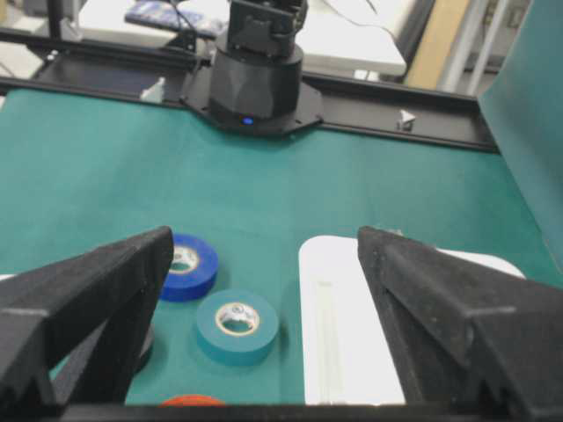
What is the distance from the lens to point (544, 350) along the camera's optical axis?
0.08m

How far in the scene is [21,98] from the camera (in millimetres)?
735

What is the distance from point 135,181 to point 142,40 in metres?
0.56

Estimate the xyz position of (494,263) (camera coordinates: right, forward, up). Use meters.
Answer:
(0.209, 0.546, -0.042)

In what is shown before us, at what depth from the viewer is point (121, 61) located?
2.862 feet

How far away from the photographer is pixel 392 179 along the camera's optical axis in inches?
28.30

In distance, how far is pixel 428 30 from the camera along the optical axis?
2.31m

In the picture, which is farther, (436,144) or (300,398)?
(436,144)

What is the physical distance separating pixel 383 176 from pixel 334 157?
6.8 cm

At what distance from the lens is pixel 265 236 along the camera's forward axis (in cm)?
58.9

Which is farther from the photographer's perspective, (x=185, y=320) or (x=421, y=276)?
(x=185, y=320)

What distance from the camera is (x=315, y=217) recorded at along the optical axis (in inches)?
24.76

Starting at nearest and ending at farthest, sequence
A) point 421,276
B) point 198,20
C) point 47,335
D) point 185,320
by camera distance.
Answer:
point 47,335 < point 421,276 < point 185,320 < point 198,20

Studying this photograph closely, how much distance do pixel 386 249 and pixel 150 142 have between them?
0.60 m

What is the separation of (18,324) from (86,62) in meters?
0.84

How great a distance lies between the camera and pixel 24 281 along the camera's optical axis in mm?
103

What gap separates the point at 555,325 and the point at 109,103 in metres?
0.75

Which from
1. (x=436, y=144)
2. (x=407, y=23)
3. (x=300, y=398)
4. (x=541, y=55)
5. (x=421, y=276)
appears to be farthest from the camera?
(x=407, y=23)

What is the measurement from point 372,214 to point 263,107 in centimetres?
20.9

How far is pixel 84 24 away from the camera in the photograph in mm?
1075

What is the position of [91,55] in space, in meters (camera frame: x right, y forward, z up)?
(-0.283, 0.870, 0.251)

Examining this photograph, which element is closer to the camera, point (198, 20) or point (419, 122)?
point (419, 122)

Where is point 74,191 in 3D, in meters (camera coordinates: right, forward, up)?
(-0.213, 0.599, 0.030)
